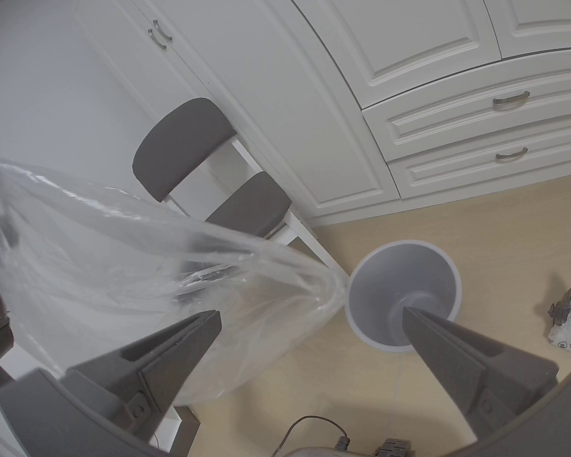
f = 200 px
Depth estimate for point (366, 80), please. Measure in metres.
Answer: 0.395 m
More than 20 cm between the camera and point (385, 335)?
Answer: yes
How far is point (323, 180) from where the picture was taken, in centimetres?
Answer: 72.6 cm
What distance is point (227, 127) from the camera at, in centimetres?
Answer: 61.7 cm
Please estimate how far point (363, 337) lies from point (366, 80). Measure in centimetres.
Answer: 58.1 cm
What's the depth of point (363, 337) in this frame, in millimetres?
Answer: 319 mm
